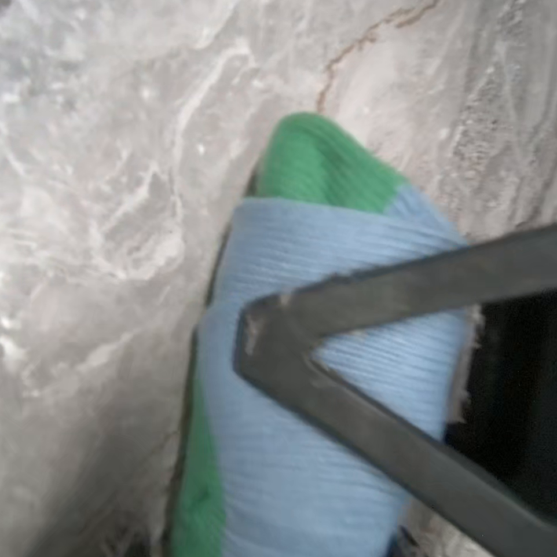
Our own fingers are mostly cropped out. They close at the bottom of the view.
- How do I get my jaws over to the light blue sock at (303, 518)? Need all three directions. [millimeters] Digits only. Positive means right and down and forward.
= (9, -20, -8)
